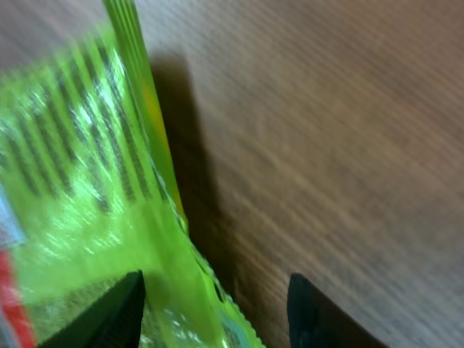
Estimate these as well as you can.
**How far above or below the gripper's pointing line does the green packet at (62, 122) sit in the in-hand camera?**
To bring the jaws onto the green packet at (62, 122) vertically in the wrist view, the gripper should travel 1.6 inches up.

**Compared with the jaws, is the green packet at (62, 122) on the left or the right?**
The lateral correction needed for the green packet at (62, 122) is to the left.

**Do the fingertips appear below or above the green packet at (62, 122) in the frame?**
In the frame, the fingertips are below the green packet at (62, 122).

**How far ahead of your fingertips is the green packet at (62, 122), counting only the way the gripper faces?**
The forward distance from the fingertips along the approach axis to the green packet at (62, 122) is 1.6 inches.

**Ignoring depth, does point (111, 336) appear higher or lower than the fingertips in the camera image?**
Point (111, 336) is lower in the camera image.

